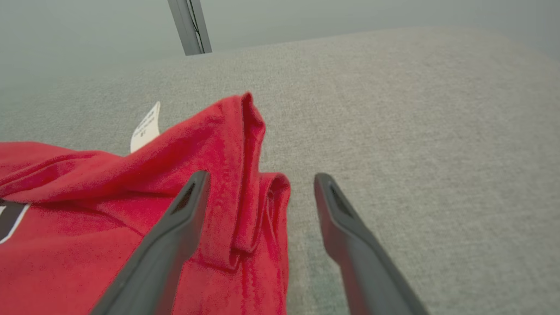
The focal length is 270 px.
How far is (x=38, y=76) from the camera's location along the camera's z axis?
0.602 metres

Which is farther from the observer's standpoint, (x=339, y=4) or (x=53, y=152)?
(x=339, y=4)

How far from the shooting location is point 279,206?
134mm

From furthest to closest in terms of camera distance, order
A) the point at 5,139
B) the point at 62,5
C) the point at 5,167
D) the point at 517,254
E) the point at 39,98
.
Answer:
the point at 62,5 > the point at 39,98 > the point at 5,139 > the point at 5,167 > the point at 517,254

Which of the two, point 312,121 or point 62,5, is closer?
point 312,121

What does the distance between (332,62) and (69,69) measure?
653 mm

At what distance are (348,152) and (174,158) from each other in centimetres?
10.1

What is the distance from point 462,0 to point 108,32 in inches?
29.19

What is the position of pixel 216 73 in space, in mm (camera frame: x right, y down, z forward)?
(-64, -84, 265)

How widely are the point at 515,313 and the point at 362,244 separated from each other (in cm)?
8.2

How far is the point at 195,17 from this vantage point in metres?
0.557

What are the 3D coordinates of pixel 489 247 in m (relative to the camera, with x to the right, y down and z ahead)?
(0.094, 0.041, 0.121)

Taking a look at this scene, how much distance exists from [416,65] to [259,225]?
0.214 meters

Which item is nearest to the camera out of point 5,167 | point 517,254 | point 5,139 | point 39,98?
point 517,254

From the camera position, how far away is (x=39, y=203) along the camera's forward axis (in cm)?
14.3

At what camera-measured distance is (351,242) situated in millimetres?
76

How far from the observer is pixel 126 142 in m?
0.186

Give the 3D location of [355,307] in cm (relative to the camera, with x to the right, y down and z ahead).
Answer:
(1.9, 3.8, 6.8)

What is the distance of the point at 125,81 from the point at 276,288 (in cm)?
26.5

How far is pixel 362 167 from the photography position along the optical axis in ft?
0.514

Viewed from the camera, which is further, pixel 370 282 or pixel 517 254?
pixel 517 254

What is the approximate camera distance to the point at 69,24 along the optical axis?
535mm

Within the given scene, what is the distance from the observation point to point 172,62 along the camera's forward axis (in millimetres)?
310
